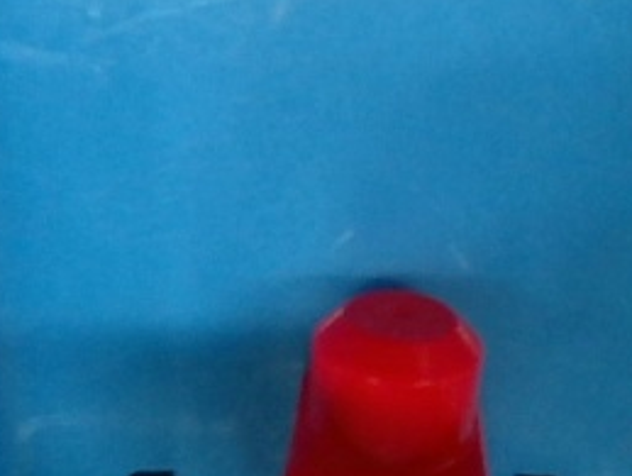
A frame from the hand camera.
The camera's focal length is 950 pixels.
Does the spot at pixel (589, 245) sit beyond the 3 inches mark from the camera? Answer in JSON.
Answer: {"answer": true}
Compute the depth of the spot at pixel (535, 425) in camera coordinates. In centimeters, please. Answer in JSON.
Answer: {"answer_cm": 16.4}
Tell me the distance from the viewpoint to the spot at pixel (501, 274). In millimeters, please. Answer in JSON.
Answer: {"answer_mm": 153}
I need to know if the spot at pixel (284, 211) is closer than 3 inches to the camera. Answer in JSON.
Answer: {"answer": false}
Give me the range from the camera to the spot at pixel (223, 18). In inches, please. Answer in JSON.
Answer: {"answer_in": 5.5}
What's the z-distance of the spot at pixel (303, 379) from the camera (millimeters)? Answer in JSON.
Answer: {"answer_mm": 163}
